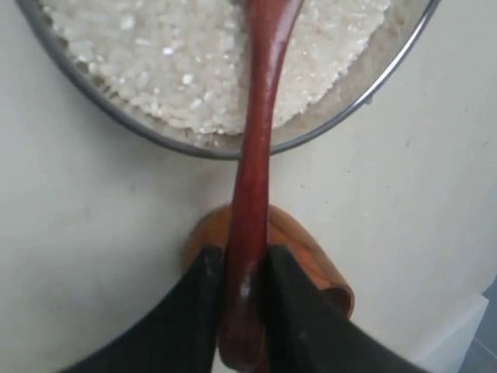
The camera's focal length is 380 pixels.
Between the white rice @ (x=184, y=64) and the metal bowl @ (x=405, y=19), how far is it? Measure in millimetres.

84 millimetres.

